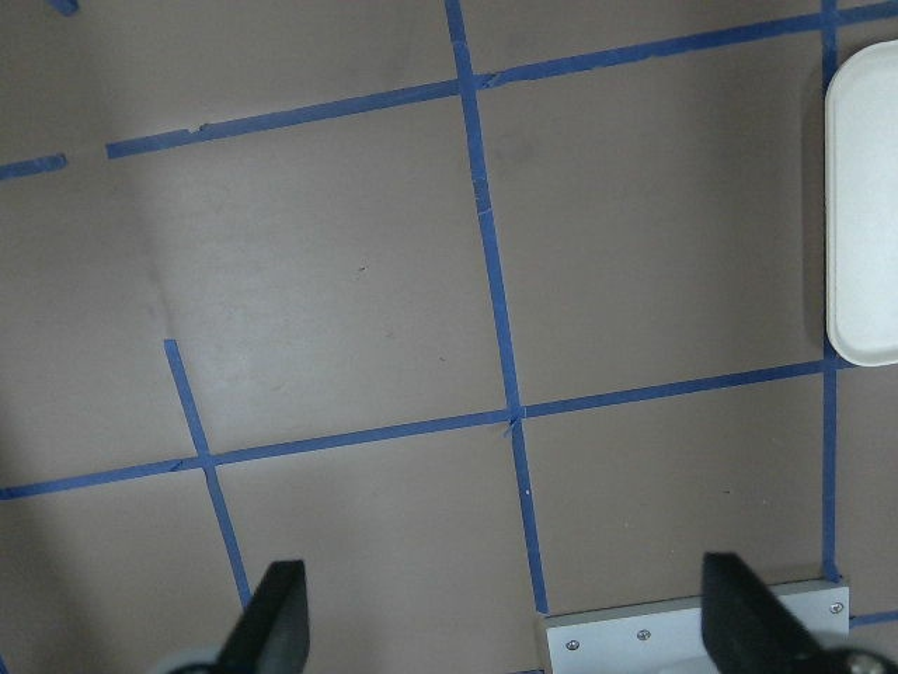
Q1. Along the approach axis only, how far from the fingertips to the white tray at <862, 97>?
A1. ~29.3 centimetres

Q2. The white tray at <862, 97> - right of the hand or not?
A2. yes

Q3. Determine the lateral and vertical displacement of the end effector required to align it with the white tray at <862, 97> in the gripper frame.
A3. right 25.9 centimetres; up 18.5 centimetres

